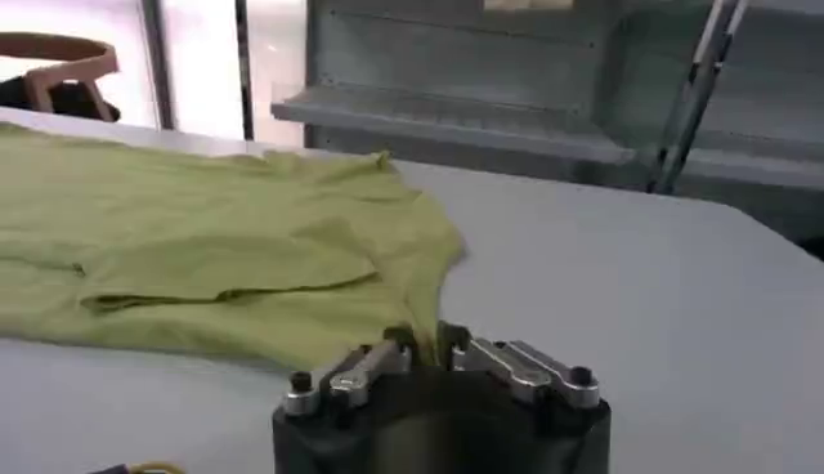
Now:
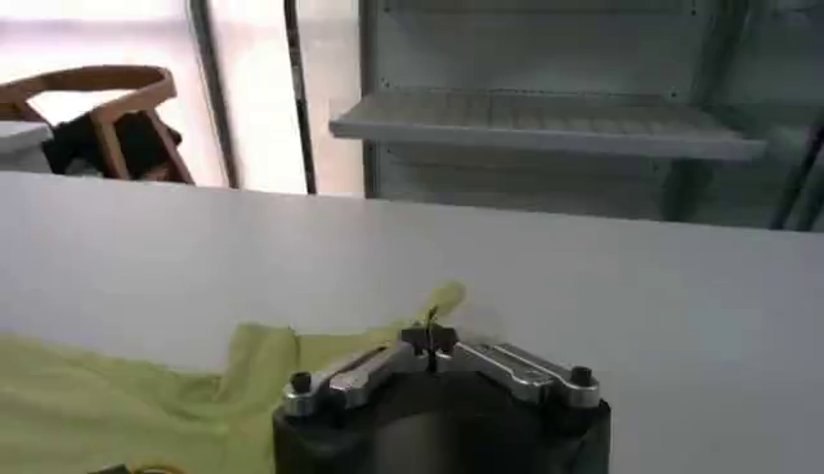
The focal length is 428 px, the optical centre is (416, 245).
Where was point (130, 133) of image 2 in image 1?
[66, 101]
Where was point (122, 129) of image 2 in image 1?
[58, 97]
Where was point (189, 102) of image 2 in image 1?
[132, 80]
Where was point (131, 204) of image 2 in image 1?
[89, 133]
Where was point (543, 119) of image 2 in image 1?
[464, 119]
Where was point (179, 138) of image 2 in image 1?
[118, 114]
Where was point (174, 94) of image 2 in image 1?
[116, 69]
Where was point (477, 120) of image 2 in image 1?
[406, 114]
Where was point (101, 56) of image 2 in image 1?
[34, 22]
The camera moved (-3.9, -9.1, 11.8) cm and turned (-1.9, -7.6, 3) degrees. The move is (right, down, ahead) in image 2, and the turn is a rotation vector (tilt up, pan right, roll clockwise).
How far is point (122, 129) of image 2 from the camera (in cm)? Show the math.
Match in image 1: (58, 97)
Lens distortion: small
Without the rotation = (58, 97) rotated by (1.9, 7.6, -3) degrees = (136, 112)
Parallax in y = 112 - 129 = -17 px
Pixels from centre = 112 - 245 = -133 px
Depth = (focal length × move down - pixels from centre × move ahead) / parallax = (428 × (-9.1) - (-133) × 11.8) / (-17) = (-3894.8 - (-1569.4)) / (-17) = -2325.4 / (-17) = 136.8 cm
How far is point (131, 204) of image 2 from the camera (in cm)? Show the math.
Match in image 1: (89, 133)
Lens distortion: small
Without the rotation = (89, 133) rotated by (1.9, 7.6, -3) degrees = (164, 143)
Parallax in y = 143 - 204 = -61 px
Pixels from centre = 143 - 245 = -102 px
Depth = (focal length × move down - pixels from centre × move ahead) / parallax = (428 × (-9.1) - (-102) × 11.8) / (-61) = (-3894.8 - (-1203.6)) / (-61) = -2691.2 / (-61) = 44.1 cm
